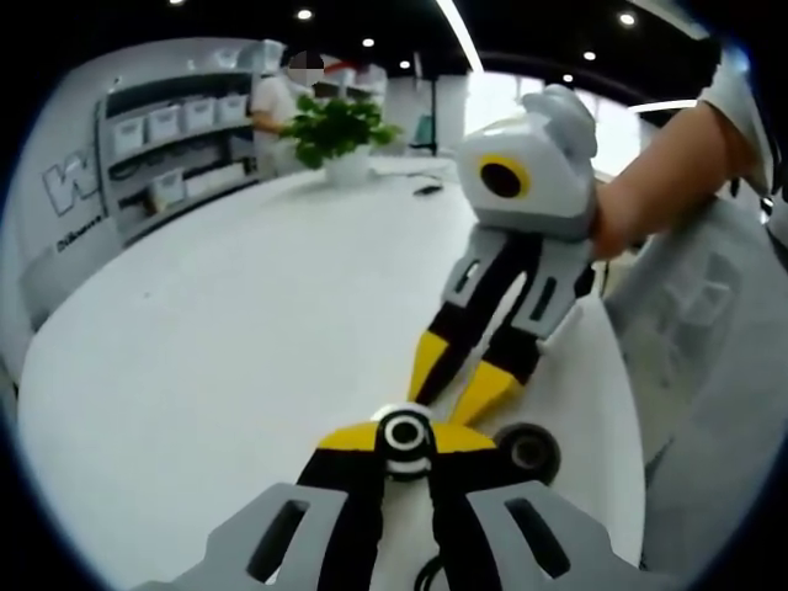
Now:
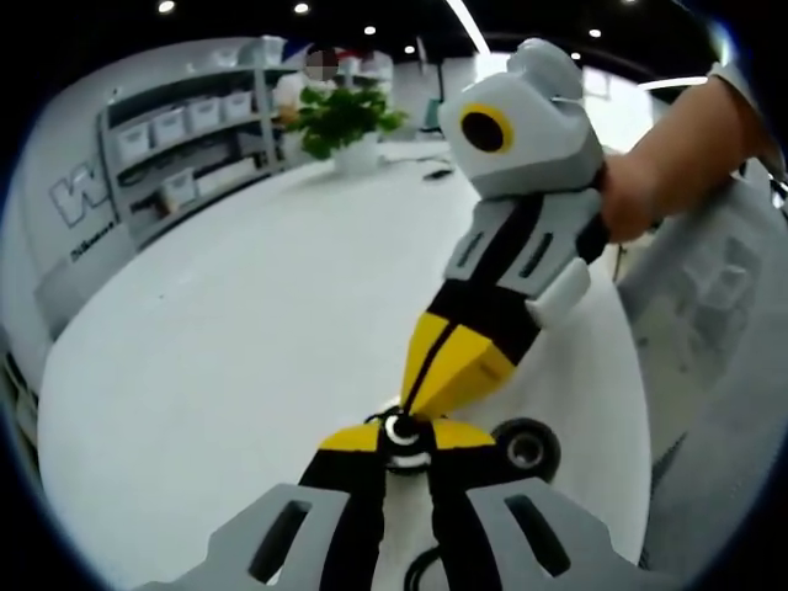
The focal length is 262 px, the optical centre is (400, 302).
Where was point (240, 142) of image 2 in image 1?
[231, 146]
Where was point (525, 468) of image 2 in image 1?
[526, 469]
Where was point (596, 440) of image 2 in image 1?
[590, 444]
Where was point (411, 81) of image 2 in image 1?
[404, 96]
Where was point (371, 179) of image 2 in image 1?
[361, 191]
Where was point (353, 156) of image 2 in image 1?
[344, 168]
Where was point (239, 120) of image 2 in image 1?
[233, 123]
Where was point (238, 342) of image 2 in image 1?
[227, 346]
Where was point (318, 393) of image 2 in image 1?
[313, 400]
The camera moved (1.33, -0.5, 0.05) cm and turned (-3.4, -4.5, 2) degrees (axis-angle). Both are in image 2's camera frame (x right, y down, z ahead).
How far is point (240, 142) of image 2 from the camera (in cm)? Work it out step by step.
Match in image 1: (231, 146)
Lens distortion: too large to triangulate
Depth by eye ≈ 198.2 cm
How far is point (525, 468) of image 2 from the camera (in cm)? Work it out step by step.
Match in image 1: (526, 469)
Lens distortion: too large to triangulate
Depth by eye ≈ 9.4 cm
